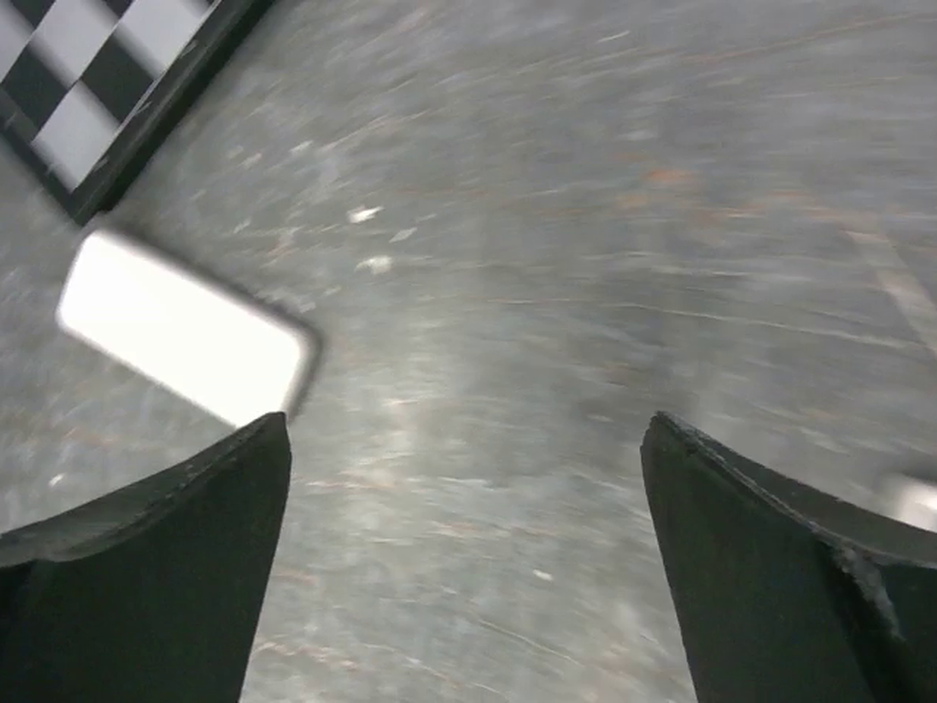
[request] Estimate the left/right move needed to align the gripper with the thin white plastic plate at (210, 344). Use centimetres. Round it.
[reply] 12 centimetres left.
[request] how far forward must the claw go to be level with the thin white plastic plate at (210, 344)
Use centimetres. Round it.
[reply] 11 centimetres.
